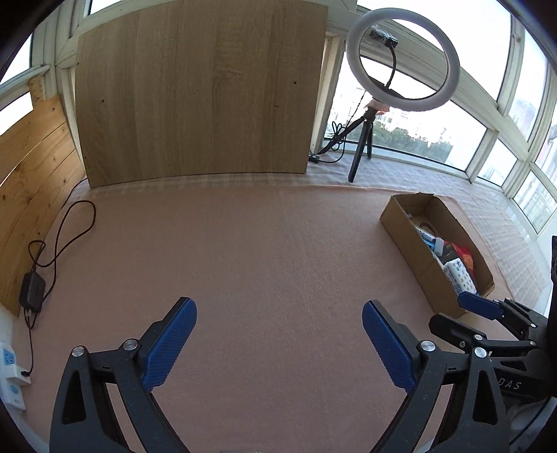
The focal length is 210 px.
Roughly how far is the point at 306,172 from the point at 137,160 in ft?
1.31

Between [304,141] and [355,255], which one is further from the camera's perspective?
[304,141]

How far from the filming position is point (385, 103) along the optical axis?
0.38m

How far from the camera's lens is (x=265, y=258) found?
320 mm

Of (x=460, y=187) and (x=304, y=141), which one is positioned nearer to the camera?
(x=304, y=141)

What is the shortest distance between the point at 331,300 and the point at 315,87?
40.4cm

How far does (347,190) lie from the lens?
464 mm

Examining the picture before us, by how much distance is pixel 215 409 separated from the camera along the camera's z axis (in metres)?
0.18

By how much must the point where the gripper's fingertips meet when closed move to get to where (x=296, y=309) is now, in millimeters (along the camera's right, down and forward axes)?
(23, 60, 143)

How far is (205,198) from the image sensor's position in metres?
0.39

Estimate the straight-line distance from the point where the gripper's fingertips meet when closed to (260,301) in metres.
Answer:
0.15

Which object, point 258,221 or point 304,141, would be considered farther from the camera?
point 304,141

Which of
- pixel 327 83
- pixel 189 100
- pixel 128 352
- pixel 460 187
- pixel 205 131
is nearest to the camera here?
pixel 128 352

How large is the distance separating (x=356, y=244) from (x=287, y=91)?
32.8 centimetres

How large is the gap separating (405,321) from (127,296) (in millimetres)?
416

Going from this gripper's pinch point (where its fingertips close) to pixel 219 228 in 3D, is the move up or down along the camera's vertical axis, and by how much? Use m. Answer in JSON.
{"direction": "up", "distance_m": 0.050}

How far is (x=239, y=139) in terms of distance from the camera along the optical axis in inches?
16.09

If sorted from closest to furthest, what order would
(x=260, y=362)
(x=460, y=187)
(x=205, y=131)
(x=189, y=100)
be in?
(x=260, y=362) < (x=189, y=100) < (x=205, y=131) < (x=460, y=187)

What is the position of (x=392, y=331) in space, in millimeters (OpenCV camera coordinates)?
(48, 40, 76)

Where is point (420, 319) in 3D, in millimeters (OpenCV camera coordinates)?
(229, 132, 274)

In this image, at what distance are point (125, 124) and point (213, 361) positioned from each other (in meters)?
0.47

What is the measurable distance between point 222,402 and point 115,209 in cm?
40.4

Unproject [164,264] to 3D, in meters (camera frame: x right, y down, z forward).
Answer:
(-0.173, 0.040, 0.289)

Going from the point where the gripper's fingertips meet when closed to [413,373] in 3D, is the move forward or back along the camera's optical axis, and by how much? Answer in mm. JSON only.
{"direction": "back", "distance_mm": 76}

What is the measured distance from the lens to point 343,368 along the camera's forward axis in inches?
8.82

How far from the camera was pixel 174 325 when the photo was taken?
3.19 inches

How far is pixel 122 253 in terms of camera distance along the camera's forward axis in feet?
0.94
